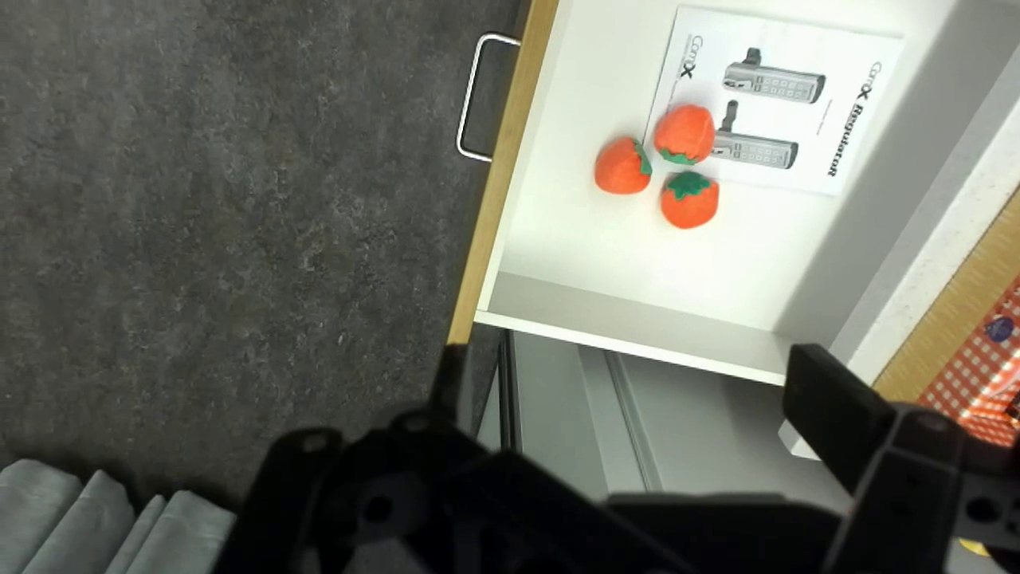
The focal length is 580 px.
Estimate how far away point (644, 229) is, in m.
0.62
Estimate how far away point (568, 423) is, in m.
0.75
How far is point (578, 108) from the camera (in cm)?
55.5
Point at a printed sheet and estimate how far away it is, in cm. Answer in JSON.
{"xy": [837, 103], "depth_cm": 55.5}
